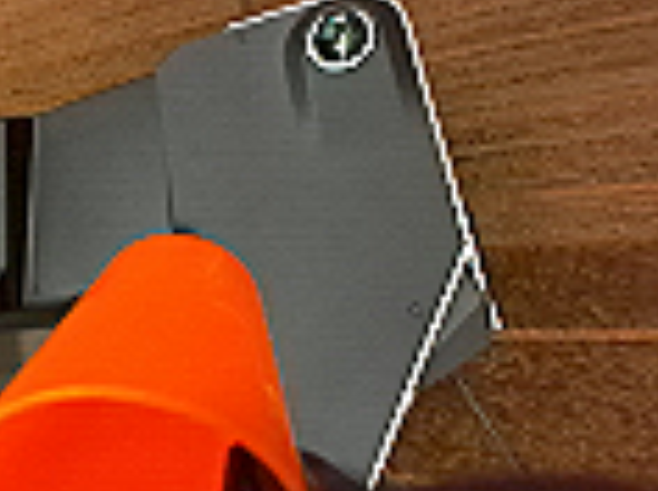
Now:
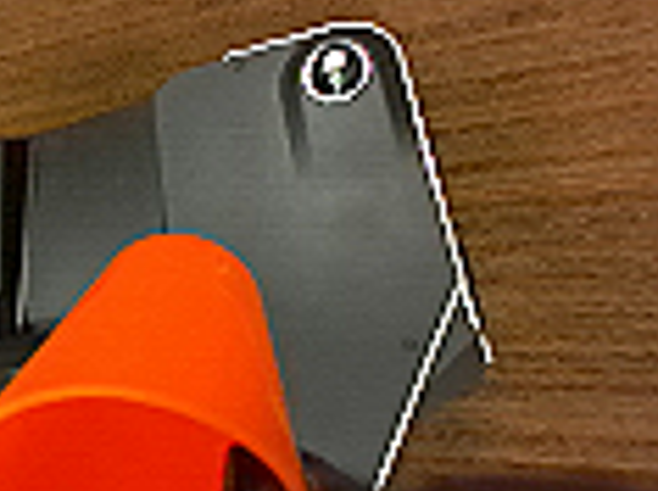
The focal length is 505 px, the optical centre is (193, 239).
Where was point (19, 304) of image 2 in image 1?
[25, 281]
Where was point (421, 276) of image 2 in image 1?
[426, 242]
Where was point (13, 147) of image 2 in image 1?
[17, 126]
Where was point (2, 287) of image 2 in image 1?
[8, 265]
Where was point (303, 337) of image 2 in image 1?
[309, 307]
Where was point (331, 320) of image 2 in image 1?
[337, 290]
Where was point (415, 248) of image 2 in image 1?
[421, 216]
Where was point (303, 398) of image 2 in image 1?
[310, 367]
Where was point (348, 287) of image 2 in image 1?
[354, 256]
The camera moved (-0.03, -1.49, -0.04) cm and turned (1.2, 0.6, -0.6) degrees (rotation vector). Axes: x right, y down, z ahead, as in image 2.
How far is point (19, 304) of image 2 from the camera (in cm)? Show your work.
In image 1: (25, 281)
Lens distortion: small
Corrected for the turn = (25, 281) rotated by (-1.2, -0.6, 0.6) degrees = (18, 290)
Shift in y = 290 - 304 = -14 px
Pixels from centre = 290 - 239 = 51 px
Depth = (focal length * move down - pixels from centre * move ahead) / shift = (505 * (-1.49) - 51 * (-0.04)) / (-14) = (-752.45 - (-2.04)) / (-14) = -750.41 / (-14) = 53.6 cm
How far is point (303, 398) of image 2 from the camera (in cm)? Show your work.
In image 1: (310, 367)
Lens distortion: small
Corrected for the turn = (310, 367) rotated by (-1.2, -0.6, 0.6) degrees = (304, 379)
Shift in y = 379 - 398 = -19 px
Pixels from centre = 379 - 239 = 140 px
Depth = (focal length * move down - pixels from centre * move ahead) / shift = (505 * (-1.49) - 140 * (-0.04)) / (-19) = (-752.45 - (-5.6)) / (-19) = -746.85 / (-19) = 39.3 cm
